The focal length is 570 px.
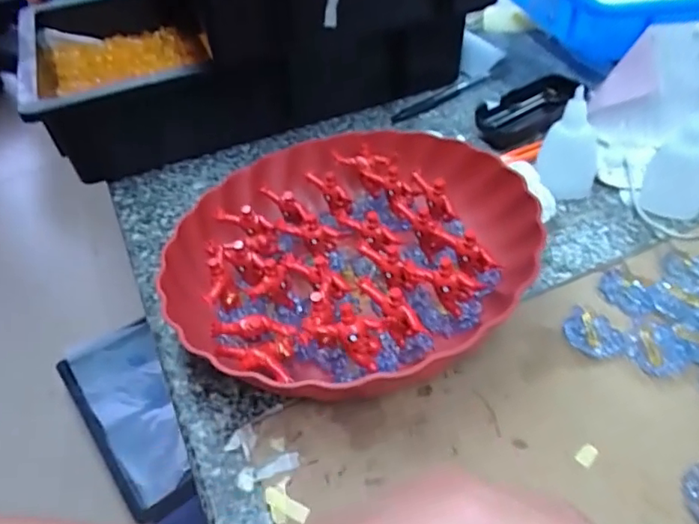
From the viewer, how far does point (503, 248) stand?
39.2 cm

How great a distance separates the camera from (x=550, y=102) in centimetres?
57.1

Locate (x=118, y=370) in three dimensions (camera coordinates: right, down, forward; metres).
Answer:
(-0.491, 0.231, 1.214)

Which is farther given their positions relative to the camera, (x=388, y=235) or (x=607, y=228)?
(x=607, y=228)

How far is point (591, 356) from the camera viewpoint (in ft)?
1.118

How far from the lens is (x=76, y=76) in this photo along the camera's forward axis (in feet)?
2.090

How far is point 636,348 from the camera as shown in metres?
0.337

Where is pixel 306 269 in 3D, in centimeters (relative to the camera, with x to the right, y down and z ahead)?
(-2.7, 0.5, 36.1)

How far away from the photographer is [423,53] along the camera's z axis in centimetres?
59.4

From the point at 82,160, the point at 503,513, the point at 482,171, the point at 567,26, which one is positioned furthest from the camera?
the point at 567,26

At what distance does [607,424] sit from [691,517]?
5.5 cm

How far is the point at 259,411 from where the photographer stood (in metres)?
0.341

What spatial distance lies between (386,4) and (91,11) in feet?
1.212

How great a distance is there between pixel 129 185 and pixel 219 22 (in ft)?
0.565

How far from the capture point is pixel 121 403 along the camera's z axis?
116.2 cm

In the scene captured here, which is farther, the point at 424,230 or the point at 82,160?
the point at 82,160

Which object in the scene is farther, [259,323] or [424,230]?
[424,230]

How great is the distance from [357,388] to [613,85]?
1.323ft

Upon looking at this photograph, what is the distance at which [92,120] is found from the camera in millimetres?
478

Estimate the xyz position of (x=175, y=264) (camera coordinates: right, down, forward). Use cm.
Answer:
(-11.7, 0.2, 38.4)

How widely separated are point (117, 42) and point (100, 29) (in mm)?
38

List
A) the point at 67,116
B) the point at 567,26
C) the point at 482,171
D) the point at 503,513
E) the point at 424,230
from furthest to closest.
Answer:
the point at 567,26 > the point at 67,116 > the point at 482,171 > the point at 424,230 > the point at 503,513

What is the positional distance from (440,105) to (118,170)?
0.332 metres
